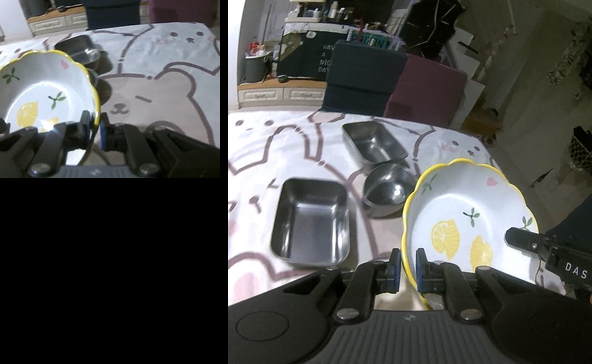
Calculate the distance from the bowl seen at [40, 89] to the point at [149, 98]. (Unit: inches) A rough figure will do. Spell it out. Ten inches
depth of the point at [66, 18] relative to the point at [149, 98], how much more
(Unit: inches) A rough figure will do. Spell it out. Sixty-five inches
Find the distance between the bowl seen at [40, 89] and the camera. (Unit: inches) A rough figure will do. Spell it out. Seven inches
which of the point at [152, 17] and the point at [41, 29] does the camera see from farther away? The point at [41, 29]
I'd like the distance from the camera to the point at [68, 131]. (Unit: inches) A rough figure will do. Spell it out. Four inches
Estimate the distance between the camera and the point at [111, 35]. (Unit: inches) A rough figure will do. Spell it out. Twenty-two inches
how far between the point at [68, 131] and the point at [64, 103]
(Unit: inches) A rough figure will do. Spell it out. Three inches
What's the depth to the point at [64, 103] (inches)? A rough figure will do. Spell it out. Seven inches
